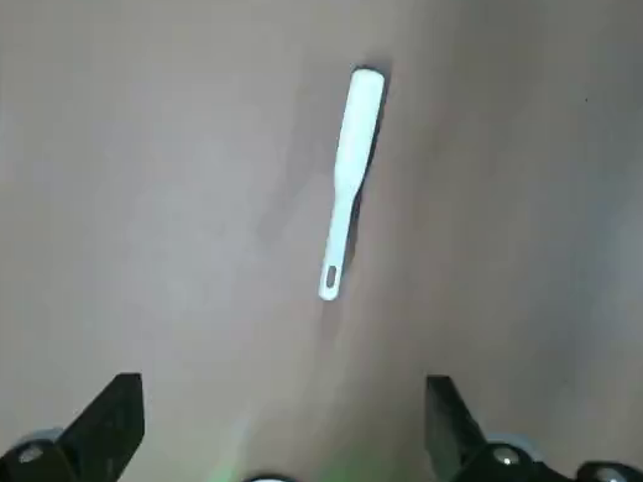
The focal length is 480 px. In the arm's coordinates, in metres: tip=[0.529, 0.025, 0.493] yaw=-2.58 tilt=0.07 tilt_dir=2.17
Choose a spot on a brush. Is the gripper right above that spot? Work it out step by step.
Brush: at (344, 179)
Spot straight below the gripper: (311, 195)
Offset right in the image ≈ 0.040 m
Offset up in the image ≈ 0.024 m
Image right, in the arm's axes = (cos(yaw), sin(yaw)) = (cos(-2.58), sin(-2.58)) = (-0.846, -0.533)
Image up, in the arm's axes = (-sin(yaw), cos(yaw)) = (0.533, -0.846)
Move = offset right × image right + offset up × image up = 0.040 × (-0.846, -0.533) + 0.024 × (0.533, -0.846) = (-0.021, -0.042) m
Goal = tip + move = (0.529, 0.025) + (-0.021, -0.042) = (0.508, -0.017) m
Distance to move = √((-0.021)² + (-0.042)²) = 0.047 m
Lined up (within 0.02 m)? 0.047 ≥ 0.02, so no
